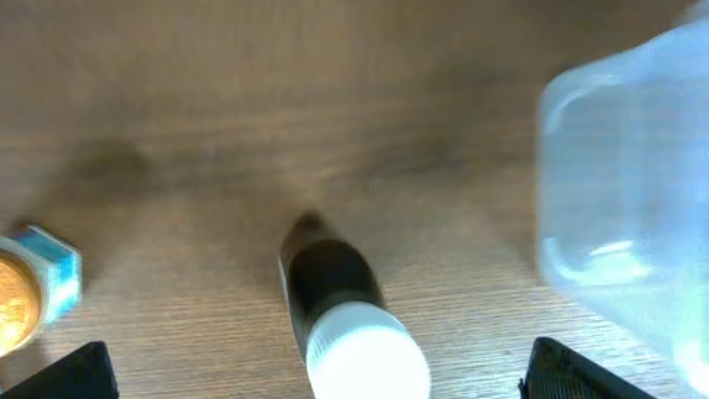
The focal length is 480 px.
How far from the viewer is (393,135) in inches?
9.11

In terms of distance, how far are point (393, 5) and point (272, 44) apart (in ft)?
0.200

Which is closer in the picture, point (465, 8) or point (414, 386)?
point (414, 386)

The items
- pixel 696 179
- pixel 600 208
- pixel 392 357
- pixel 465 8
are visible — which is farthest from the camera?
pixel 600 208

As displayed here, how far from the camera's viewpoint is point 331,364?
0.390ft

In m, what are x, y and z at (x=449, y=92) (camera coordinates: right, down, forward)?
(0.046, -0.052, 0.235)

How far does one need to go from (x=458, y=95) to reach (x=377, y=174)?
56 millimetres

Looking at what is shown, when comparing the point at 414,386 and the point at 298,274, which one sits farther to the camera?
the point at 298,274

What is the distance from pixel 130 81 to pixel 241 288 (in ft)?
0.353

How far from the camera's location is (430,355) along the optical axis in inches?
9.63

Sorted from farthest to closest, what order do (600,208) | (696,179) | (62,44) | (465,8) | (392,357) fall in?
(600,208)
(465,8)
(62,44)
(696,179)
(392,357)

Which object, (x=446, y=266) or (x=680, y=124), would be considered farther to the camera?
(x=446, y=266)

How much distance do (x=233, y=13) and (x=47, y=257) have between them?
0.130m

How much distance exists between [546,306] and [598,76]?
122 millimetres

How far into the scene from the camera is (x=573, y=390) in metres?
0.080

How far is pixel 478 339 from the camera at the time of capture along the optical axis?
0.249 meters

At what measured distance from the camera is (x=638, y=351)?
26.9 cm

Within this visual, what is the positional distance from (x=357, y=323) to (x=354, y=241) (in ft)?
0.358

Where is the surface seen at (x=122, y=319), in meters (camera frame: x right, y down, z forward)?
(-0.108, 0.056, 0.213)

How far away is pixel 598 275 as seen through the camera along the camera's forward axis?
0.260 m

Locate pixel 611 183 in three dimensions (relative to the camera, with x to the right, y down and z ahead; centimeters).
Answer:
(13.4, -0.8, 25.6)

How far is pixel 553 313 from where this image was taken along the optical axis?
256mm

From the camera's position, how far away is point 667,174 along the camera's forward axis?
0.860 feet
